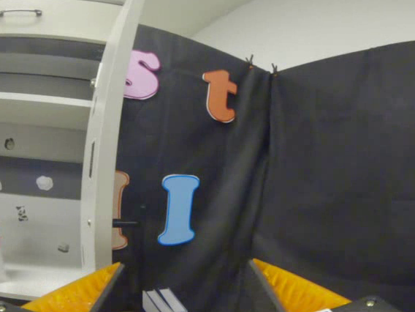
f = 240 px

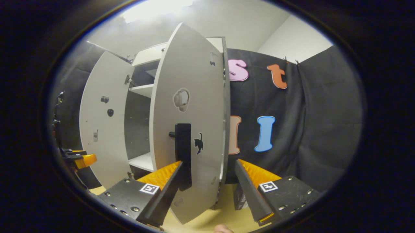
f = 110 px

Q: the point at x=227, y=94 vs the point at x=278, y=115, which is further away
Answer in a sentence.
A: For the point at x=227, y=94 versus the point at x=278, y=115, the deeper object is the point at x=278, y=115.
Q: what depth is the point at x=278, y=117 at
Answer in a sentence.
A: Relative to the camera, the point at x=278, y=117 sits at a depth of 657 millimeters.
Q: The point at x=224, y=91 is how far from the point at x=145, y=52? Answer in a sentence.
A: In the real scene, the point at x=145, y=52 and the point at x=224, y=91 are separated by 534 millimeters, point to point.
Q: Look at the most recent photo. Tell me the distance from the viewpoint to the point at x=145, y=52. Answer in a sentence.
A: The photo places the point at x=145, y=52 at a depth of 406 millimeters.
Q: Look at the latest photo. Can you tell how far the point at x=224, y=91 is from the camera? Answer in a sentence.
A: The point at x=224, y=91 has a depth from the camera of 360 millimeters.
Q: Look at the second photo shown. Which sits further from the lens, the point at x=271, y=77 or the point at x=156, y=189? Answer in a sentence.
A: Of the point at x=156, y=189 and the point at x=271, y=77, the one with the larger depth is the point at x=271, y=77.
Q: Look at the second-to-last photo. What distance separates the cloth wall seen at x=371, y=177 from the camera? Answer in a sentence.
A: The cloth wall seen at x=371, y=177 lies at roughly 656 millimeters from the camera.
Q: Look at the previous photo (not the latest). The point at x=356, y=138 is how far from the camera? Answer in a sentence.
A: The z-distance from the camera to the point at x=356, y=138 is 731 millimeters.
